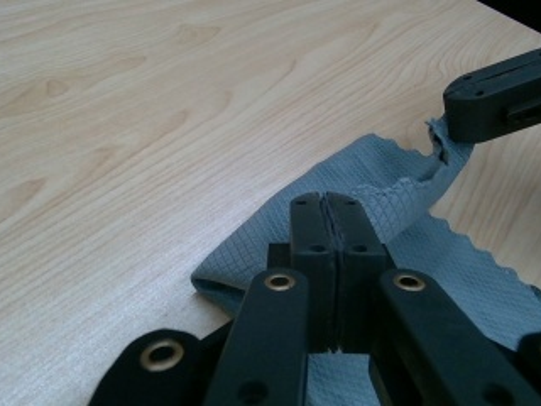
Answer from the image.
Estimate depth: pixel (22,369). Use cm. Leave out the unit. 12.9
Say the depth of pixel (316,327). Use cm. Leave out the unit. 8.0
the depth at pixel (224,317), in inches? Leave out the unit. 5.7
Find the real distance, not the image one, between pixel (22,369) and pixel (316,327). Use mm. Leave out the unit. 112
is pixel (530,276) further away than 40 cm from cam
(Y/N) N
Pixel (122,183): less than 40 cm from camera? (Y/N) Y
